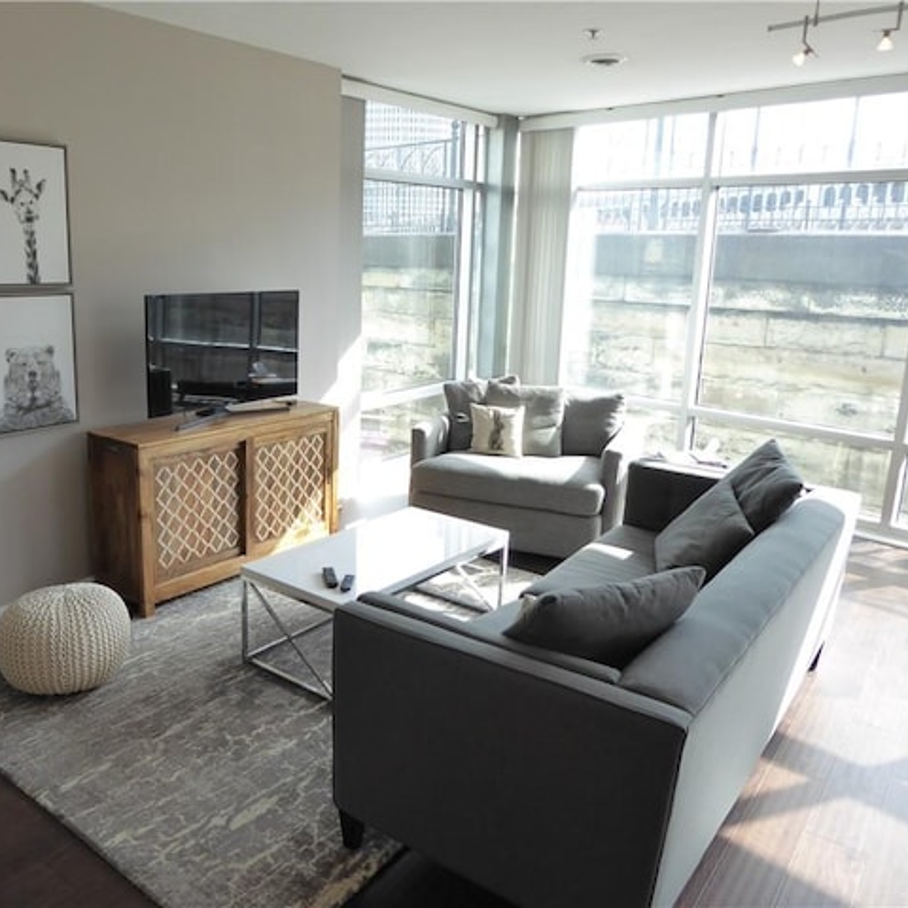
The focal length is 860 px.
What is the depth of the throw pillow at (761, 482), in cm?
294.7
